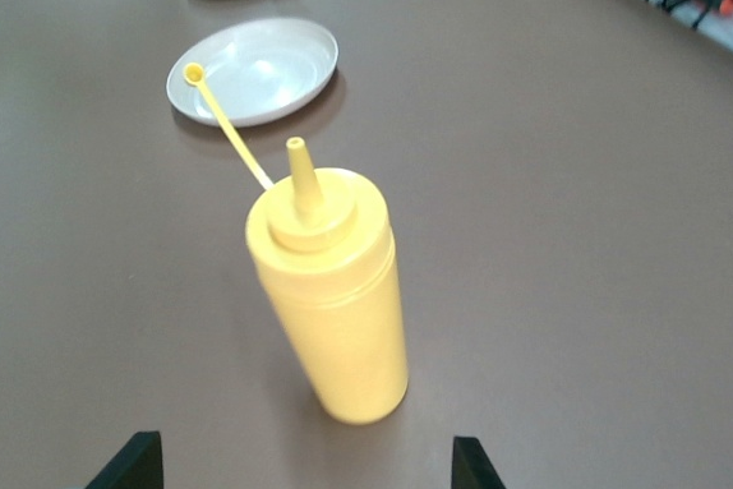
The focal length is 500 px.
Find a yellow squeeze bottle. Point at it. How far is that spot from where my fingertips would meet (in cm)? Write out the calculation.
Where the fingertips would meet: pixel (311, 447), depth ~ 16.4 cm
Yellow squeeze bottle: pixel (319, 230), depth ~ 19.1 cm
Forward = object depth - fingertip depth = 19.1 - 16.4 = 2.7 cm
Right of the fingertips ~ 0.1 cm
Down from the fingertips ~ -7.4 cm
Straight-line distance = sqrt(forward**2 + right**2 + down**2) = sqrt(2.7**2 + 0.1**2 + (-7.4)**2) = 7.9 cm
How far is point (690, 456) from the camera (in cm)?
27.9
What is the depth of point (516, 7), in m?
0.598
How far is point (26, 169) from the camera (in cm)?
54.7
